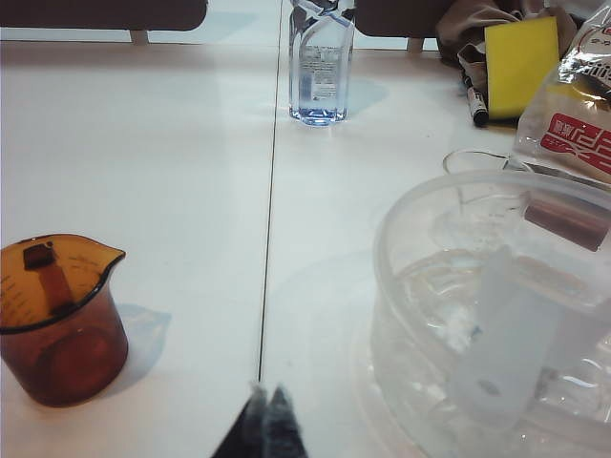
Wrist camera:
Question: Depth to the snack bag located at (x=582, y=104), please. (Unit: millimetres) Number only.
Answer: 334

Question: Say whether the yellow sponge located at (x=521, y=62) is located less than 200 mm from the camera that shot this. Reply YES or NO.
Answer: NO

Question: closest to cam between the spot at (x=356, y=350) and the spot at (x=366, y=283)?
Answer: spot at (x=356, y=350)

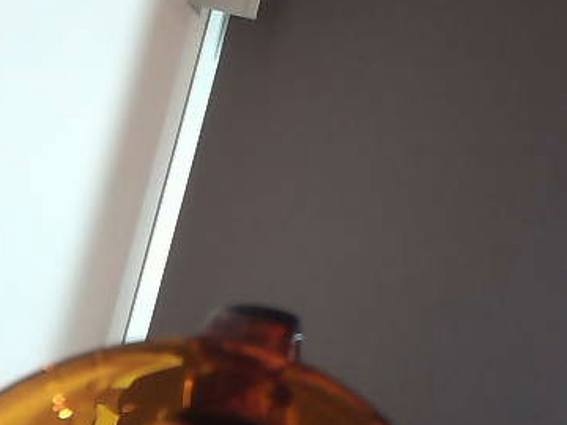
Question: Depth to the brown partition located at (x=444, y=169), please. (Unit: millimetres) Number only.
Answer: 507

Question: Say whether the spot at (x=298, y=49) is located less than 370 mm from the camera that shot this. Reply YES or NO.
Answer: NO

